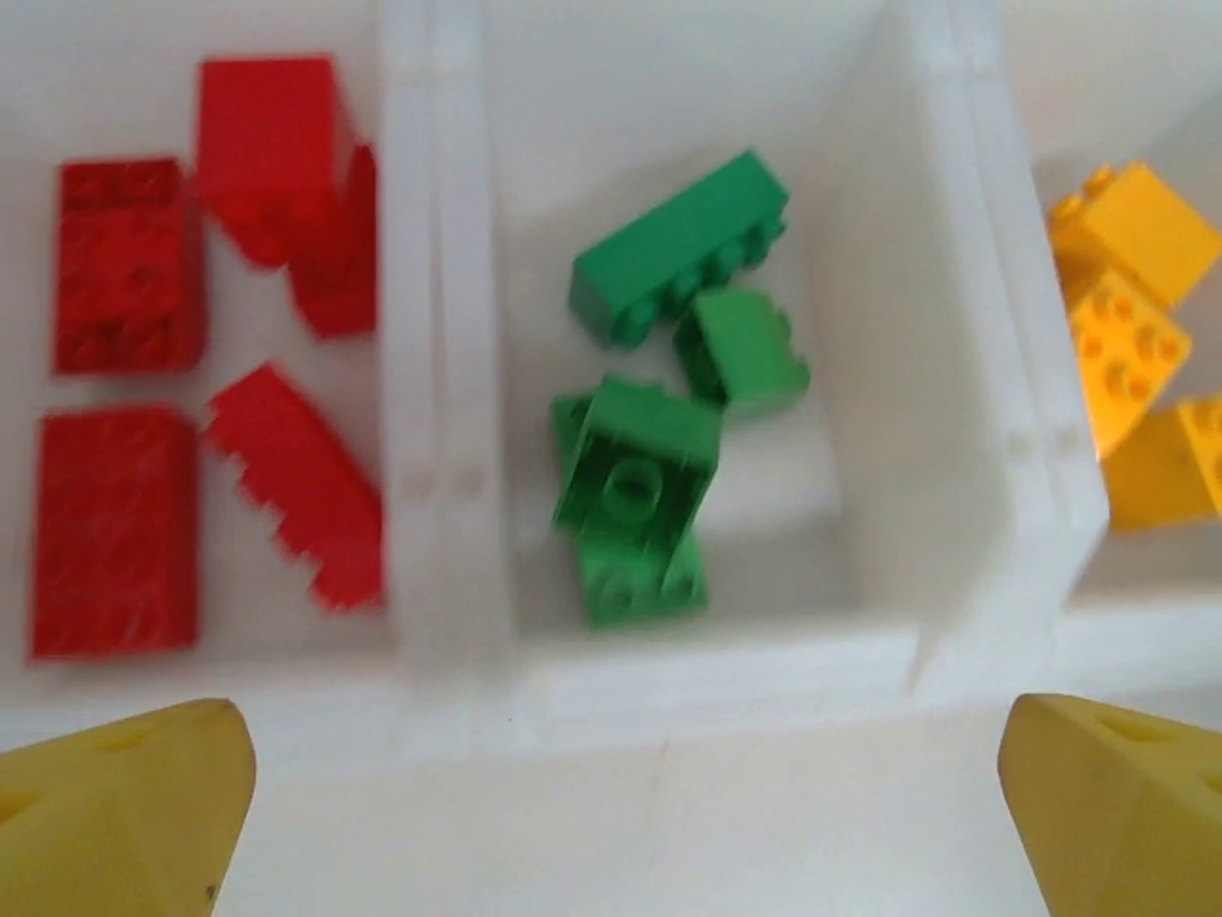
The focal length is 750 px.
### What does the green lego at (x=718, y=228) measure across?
2.6 cm.

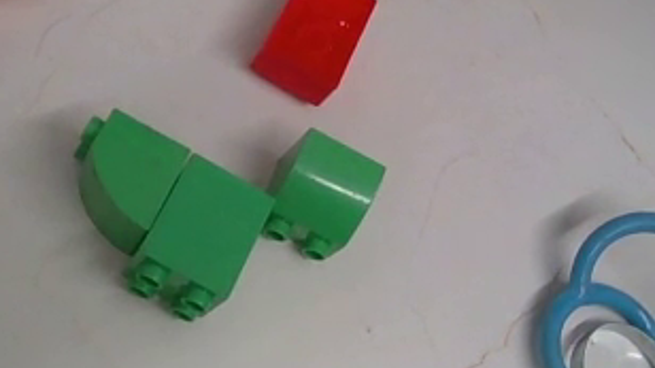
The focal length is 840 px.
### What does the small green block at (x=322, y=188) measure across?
3.4 cm.

